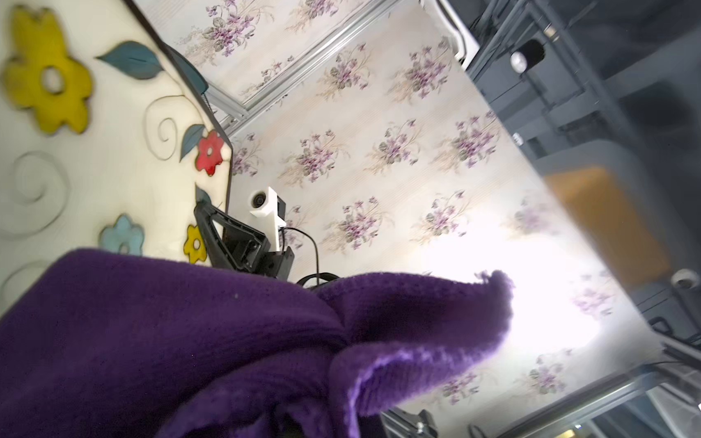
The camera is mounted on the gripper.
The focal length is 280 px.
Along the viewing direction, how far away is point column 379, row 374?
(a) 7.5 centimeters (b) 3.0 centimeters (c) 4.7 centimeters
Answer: a
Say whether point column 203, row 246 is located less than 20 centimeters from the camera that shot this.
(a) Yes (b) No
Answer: b
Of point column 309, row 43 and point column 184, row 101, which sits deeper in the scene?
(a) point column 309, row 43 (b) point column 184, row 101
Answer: a
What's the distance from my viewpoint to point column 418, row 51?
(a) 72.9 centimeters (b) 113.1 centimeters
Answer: a
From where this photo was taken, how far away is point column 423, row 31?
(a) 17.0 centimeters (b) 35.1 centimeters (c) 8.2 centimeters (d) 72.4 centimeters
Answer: d
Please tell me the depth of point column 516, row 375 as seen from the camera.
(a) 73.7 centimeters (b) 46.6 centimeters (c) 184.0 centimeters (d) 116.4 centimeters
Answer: a
